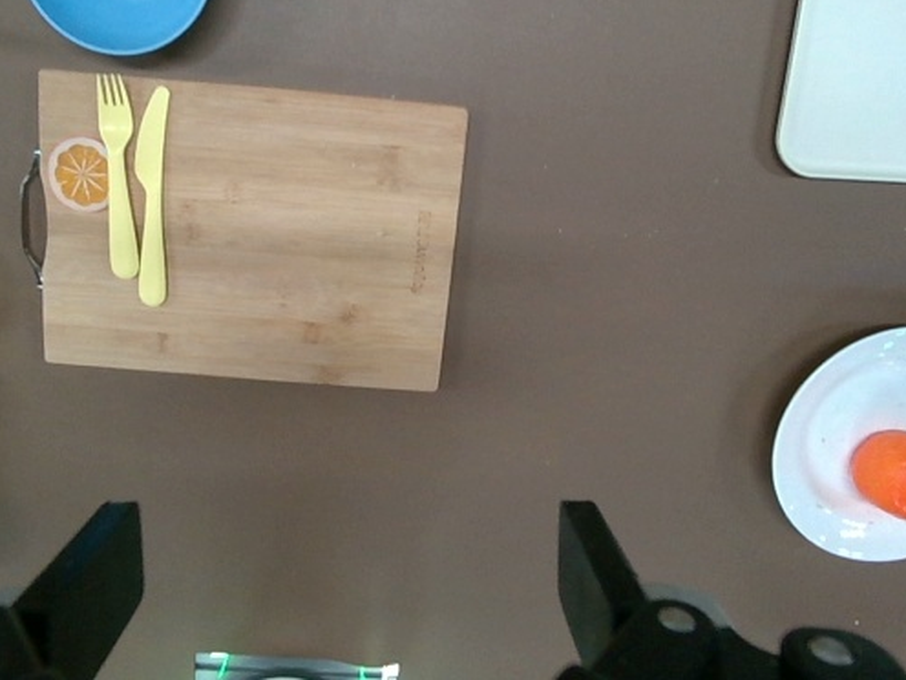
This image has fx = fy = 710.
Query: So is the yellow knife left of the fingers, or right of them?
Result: left
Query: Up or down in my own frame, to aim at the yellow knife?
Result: up
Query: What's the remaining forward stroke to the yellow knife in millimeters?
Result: 392 millimetres
